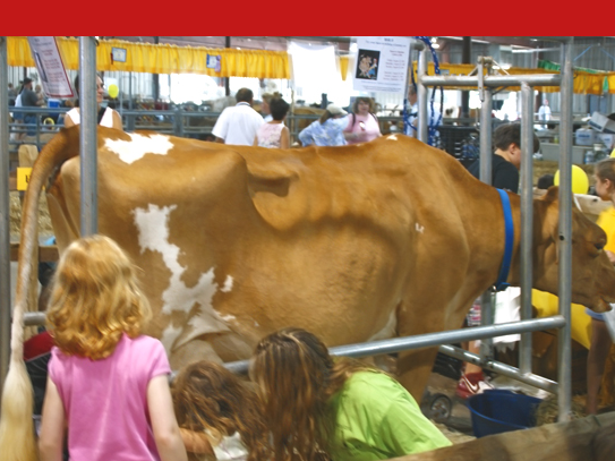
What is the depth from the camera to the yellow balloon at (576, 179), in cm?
590.0
